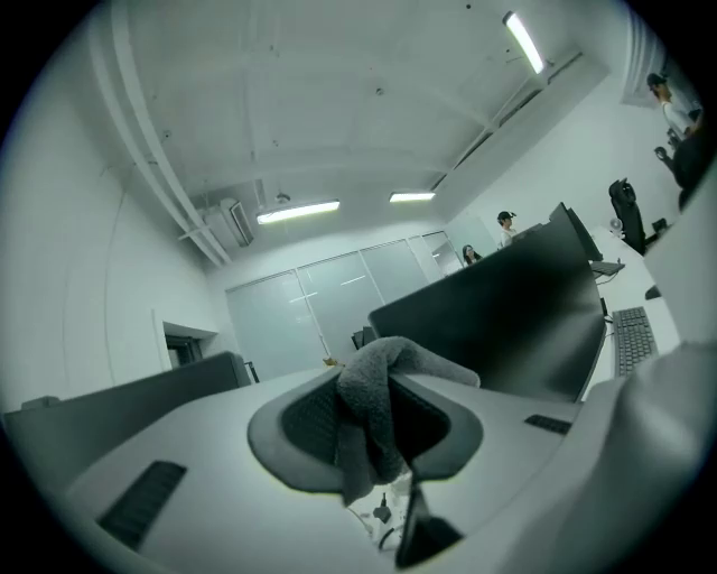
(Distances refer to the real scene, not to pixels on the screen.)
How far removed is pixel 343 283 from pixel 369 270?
54.8 cm

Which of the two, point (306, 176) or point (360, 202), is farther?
point (360, 202)

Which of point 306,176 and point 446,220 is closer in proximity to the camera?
point 306,176

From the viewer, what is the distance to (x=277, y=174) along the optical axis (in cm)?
208.7

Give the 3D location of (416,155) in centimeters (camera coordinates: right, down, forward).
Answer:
(112.1, -267.4, 287.2)

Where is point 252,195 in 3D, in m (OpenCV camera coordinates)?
(-1.760, -1.464, 2.279)

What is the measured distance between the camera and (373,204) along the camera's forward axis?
3.616m

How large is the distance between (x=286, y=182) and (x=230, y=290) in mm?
1961

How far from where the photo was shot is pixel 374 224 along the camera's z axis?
11.303 ft

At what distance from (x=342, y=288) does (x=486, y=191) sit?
380.4 centimetres

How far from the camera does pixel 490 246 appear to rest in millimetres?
3288

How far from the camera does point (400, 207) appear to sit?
3.863 meters

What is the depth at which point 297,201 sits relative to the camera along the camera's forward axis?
292.3 cm

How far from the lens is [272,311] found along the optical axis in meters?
2.365

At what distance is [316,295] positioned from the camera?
2643 mm

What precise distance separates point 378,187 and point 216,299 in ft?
12.500

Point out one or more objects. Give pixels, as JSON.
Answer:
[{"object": "white ceiling", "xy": [337, 101]}]

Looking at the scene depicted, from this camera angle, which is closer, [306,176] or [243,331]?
[243,331]
